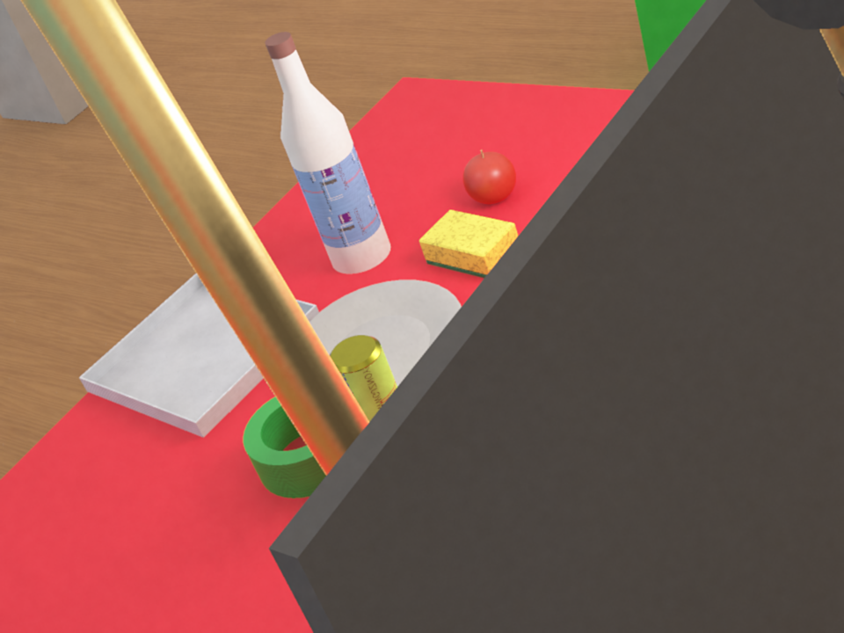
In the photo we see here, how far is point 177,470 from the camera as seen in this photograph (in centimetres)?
137.8

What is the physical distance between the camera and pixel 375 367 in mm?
1219

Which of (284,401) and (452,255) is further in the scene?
(452,255)

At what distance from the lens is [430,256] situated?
5.013 ft

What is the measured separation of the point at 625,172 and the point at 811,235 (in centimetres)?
39.9

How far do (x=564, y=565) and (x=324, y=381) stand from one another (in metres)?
0.226

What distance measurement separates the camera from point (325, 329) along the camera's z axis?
1.477 m

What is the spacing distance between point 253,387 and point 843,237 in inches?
25.57

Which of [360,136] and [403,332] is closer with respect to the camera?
[403,332]

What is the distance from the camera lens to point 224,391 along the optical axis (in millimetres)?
1457

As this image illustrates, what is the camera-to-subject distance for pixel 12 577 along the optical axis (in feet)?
4.335

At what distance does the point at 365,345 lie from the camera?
1231 mm

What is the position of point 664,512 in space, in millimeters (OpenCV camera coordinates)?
(194, 157, 1036)

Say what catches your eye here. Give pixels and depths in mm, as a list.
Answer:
- tray (180,363): 1524 mm

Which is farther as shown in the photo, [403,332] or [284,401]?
[403,332]

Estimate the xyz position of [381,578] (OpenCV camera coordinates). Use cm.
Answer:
(-2.3, 14.7, 72.7)

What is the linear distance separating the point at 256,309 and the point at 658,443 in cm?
32.9

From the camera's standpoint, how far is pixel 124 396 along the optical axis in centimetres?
147.6
